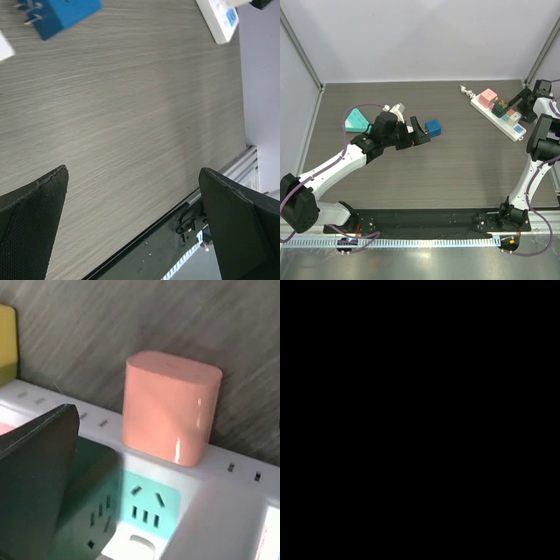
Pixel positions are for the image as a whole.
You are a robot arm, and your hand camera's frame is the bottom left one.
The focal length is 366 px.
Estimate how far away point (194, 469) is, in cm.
16.7
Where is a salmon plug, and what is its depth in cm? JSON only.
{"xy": [171, 407], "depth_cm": 15.8}
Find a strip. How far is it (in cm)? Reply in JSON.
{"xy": [276, 472], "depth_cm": 17.2}
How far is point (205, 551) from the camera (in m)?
0.124
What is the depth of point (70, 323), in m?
0.200
